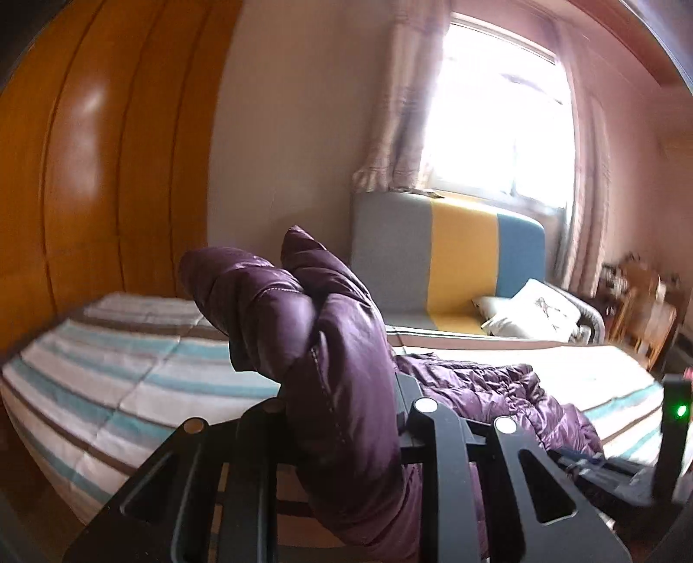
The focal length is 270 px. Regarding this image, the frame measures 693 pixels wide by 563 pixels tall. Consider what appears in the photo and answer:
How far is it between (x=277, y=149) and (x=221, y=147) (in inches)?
15.78

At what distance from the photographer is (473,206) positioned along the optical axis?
3.856 feet

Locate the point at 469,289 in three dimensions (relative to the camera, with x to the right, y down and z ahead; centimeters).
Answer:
(59.3, 1.3, 116.0)

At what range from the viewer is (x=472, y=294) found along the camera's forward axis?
1162mm

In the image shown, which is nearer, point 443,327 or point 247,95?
point 443,327

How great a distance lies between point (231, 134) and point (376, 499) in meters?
1.806

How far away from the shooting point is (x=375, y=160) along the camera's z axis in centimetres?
120.8

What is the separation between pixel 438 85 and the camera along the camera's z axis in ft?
3.345

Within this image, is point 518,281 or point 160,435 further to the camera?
point 518,281

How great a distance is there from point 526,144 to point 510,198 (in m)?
0.429

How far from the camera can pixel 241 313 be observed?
0.305ft

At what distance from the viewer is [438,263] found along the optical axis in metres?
1.156

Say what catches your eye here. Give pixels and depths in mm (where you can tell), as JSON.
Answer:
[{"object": "striped bed", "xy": [130, 373], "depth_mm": 319}, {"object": "bright window", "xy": [498, 113]}, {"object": "white cushion", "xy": [533, 312], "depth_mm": 799}]

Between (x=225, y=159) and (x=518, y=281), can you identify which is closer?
(x=518, y=281)

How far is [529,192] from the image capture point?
1.345 meters

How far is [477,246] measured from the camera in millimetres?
1149

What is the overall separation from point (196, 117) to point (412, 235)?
1.410 metres

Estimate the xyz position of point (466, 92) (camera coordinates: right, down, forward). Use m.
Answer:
(0.731, -1.154, 1.145)
